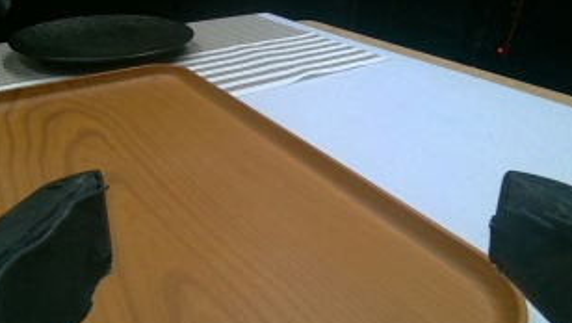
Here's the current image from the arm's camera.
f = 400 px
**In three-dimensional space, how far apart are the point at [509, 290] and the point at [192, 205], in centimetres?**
It comes to 16.3 centimetres.

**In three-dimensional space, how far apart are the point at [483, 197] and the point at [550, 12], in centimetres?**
It comes to 116.1 centimetres.

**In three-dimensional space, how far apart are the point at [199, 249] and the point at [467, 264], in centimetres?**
It comes to 13.0 centimetres.

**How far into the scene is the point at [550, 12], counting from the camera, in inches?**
That's 45.3 inches.

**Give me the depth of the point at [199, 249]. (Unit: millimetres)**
The camera is 201 millimetres from the point at [199, 249].

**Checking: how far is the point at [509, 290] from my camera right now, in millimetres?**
It's 181 millimetres away.

